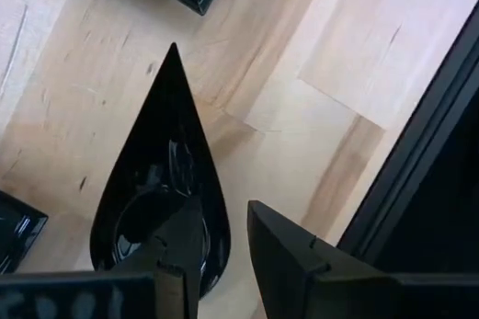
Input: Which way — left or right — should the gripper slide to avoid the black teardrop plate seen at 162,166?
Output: right
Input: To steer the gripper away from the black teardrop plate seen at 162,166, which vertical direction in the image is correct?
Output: down
